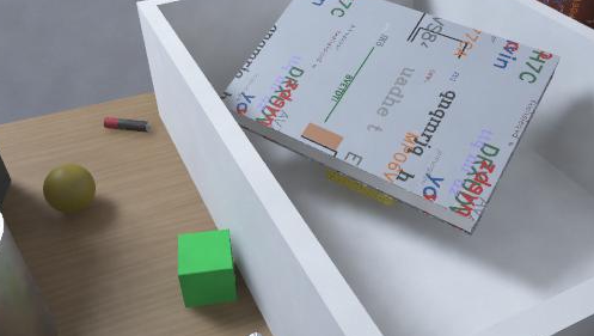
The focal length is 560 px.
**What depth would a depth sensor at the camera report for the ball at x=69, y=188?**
Approx. 434 millimeters.

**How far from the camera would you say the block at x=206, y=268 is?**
Approx. 369 millimeters.

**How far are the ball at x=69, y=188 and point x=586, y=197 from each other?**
Approx. 412 millimeters.

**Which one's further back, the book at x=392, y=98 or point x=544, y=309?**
The book at x=392, y=98.

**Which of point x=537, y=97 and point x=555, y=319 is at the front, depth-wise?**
Point x=555, y=319.

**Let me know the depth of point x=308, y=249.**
Approx. 271 millimeters.

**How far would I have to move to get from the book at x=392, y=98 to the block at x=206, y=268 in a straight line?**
Approx. 188 millimeters.

